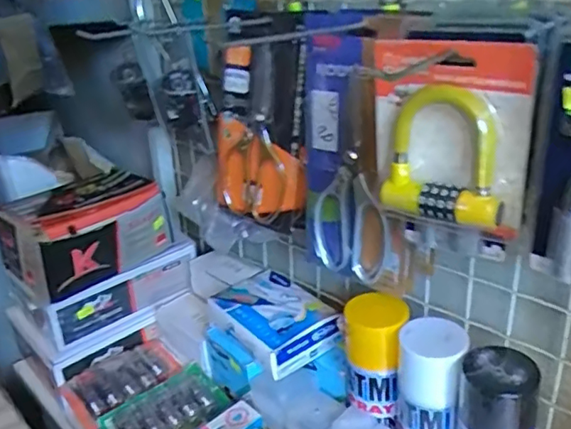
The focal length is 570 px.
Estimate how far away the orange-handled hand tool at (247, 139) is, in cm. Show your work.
Edge pixels: (261, 45), (261, 224)
Actual span across the view ≈ 20.5 cm
Span in the image = 224 - 45 = 179 px
Distance = focal length · actual span / span in the image = 570 · 20.5 / 179 = 65.3 cm
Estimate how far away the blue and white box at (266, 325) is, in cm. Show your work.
Edge pixels: (243, 280), (317, 357)
Actual span across the view ≈ 13.0 cm
Span in the image = √((317 - 243)² + (357 - 280)²) = 107 px
Distance = focal length · actual span / span in the image = 570 · 13.0 / 107 = 69.3 cm
